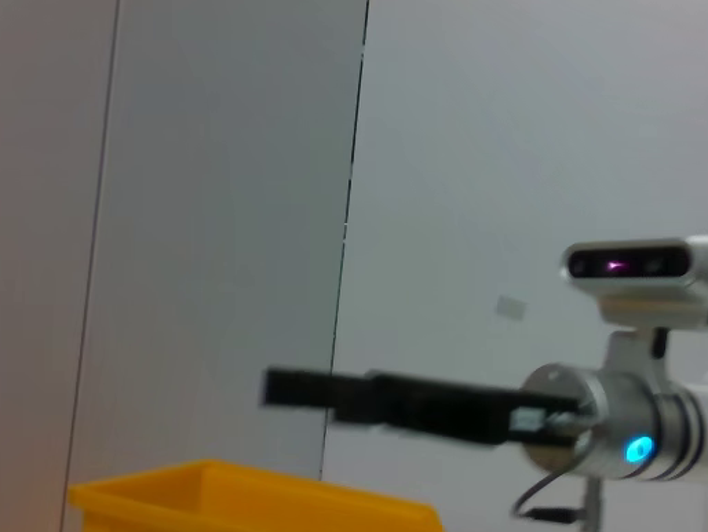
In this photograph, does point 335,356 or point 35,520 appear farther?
point 335,356

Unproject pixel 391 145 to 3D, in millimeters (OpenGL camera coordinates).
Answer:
(44, 140, -974)

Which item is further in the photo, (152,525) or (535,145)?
(535,145)

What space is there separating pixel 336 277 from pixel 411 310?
3.79 inches

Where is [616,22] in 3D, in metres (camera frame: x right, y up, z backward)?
(0.274, 0.254, -0.894)

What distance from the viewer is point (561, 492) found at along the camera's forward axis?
86.7 cm

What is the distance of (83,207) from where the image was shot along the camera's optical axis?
590 millimetres

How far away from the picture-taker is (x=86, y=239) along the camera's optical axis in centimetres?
59.5

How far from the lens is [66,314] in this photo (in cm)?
58.2

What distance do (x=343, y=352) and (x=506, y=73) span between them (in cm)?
36.1

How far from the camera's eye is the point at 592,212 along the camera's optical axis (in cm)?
88.1

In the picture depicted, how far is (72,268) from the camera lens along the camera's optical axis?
583 mm

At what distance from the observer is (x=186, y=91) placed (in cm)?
69.3

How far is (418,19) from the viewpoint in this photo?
38.51 inches

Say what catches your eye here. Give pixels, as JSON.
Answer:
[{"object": "yellow bin", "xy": [272, 529]}]

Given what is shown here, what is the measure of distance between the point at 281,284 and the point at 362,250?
15.2cm

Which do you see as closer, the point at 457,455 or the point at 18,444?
the point at 18,444

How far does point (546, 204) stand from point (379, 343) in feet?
0.788
